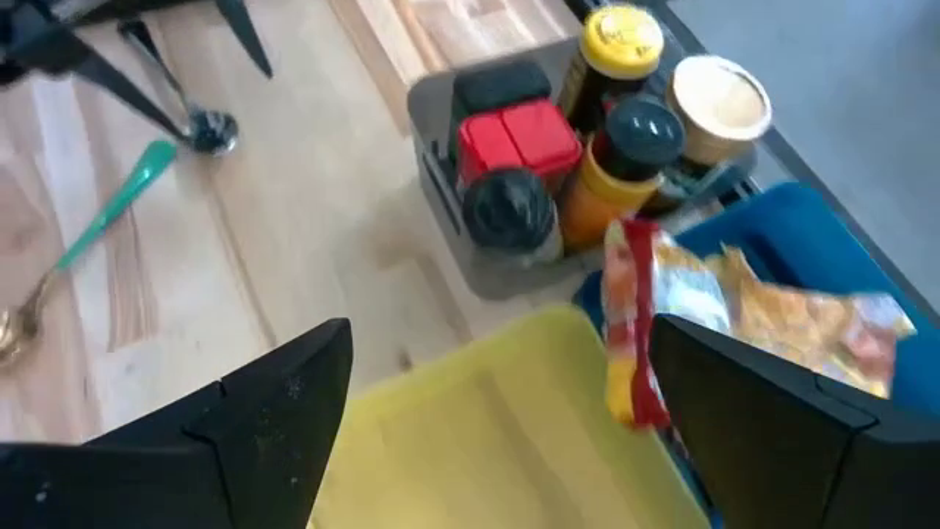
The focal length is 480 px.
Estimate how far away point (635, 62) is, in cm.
28.1
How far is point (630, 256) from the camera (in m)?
0.23
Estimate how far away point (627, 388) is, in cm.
20.7
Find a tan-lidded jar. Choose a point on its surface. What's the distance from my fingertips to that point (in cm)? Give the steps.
Where the fingertips would meet: at (514, 346), depth ≈ 10.9 cm
Tan-lidded jar: at (716, 96), depth ≈ 27.1 cm
Ahead = object depth - fingertip depth = 27.1 - 10.9 = 16.2 cm
Right of the fingertips ≈ 13.1 cm
Down from the fingertips ≈ -11.4 cm
Distance = √(ahead² + right² + down²) = √(16.2² + 13.1² + (-11.4)²) = 23.7 cm
